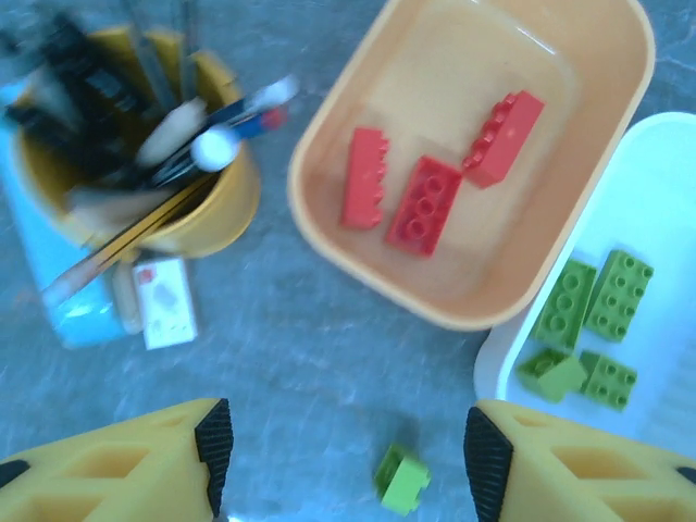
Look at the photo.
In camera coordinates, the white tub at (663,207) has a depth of 13 inches.
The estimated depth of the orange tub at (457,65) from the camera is 12 inches.
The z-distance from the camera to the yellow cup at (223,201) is 8 inches.
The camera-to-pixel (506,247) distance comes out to 12 inches.
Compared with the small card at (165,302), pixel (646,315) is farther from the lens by 2 inches.
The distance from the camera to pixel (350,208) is 11 inches.
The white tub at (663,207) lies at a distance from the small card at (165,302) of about 15 inches.
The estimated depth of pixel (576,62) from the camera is 12 inches.
